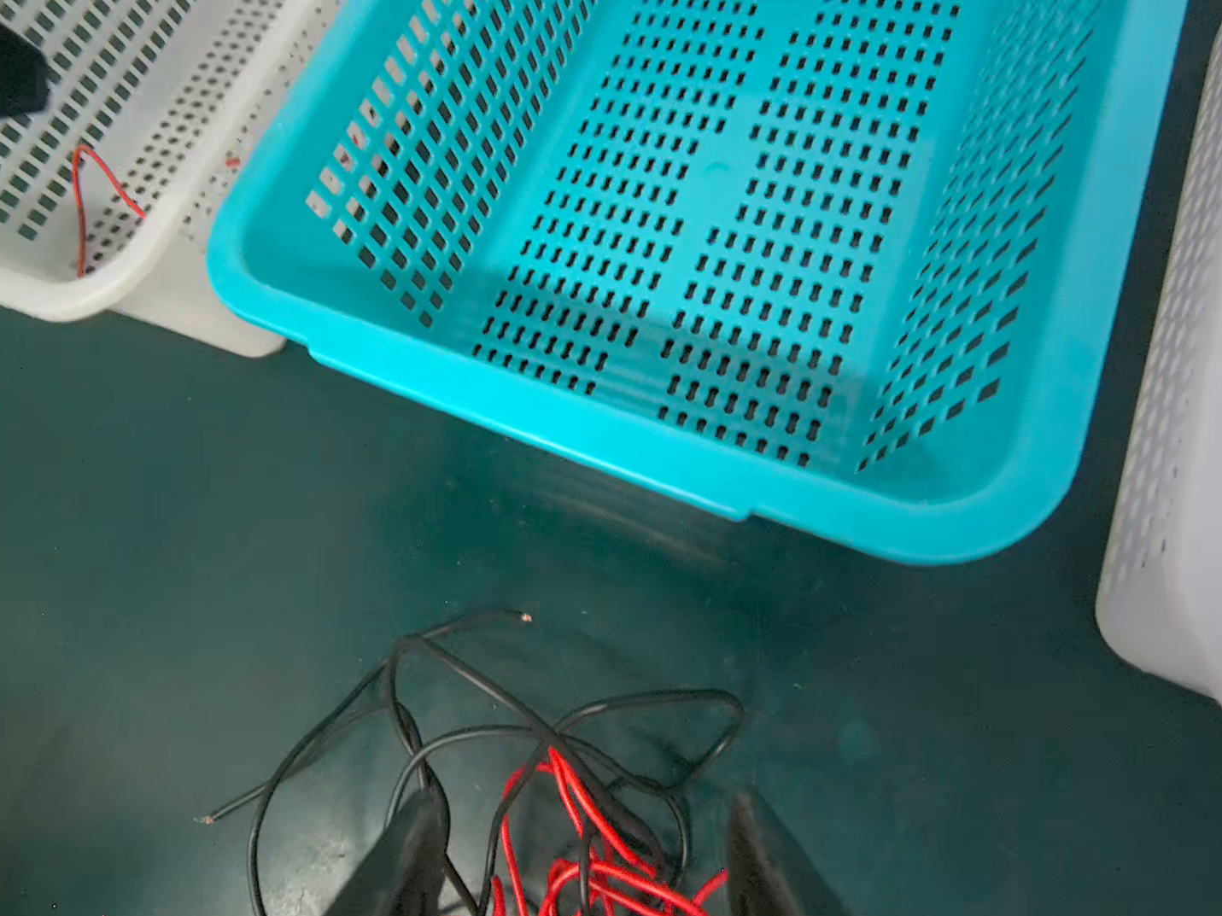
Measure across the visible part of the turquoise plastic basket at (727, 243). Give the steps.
Physical size ≈ 25.7 cm
Edges: (288, 105), (1117, 297)
Apparent size = √((1117 − 288)² + (297 − 105)²) = 851 px
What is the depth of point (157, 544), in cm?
29.2
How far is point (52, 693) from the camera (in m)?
0.279
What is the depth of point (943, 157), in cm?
26.2
